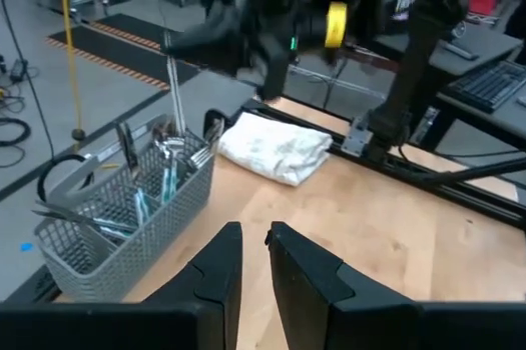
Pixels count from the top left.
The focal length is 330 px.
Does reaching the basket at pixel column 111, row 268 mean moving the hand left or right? Left
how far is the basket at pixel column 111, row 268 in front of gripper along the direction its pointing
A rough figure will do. 27 centimeters
